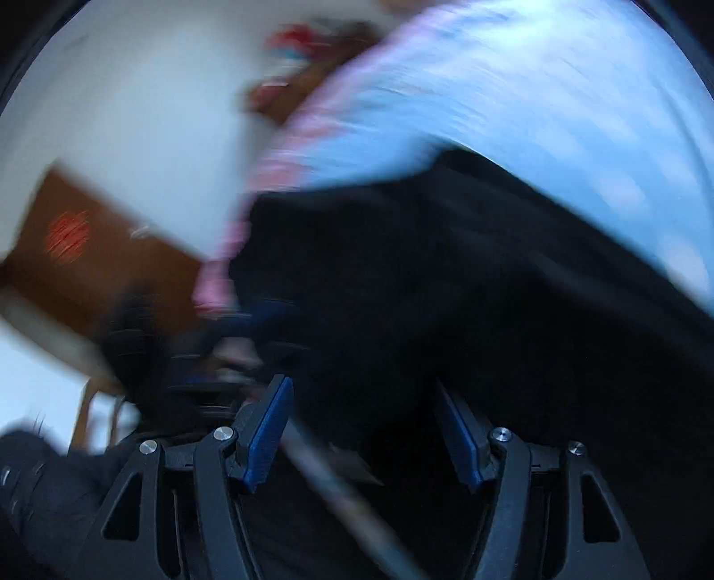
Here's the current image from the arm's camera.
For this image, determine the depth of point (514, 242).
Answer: I'd say 4.7 inches.
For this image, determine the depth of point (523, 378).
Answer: I'd say 4.1 inches.
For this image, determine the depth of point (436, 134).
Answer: I'd say 8.8 inches.
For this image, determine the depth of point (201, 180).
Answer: I'd say 65.1 inches.
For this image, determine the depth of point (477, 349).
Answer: I'd say 4.8 inches.
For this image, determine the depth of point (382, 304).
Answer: I'd say 6.7 inches.
